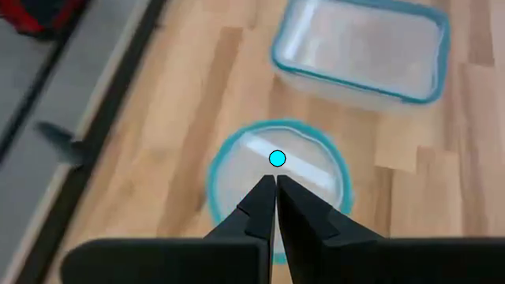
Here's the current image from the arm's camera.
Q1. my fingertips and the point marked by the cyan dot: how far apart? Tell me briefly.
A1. Distance is 9.8 cm.

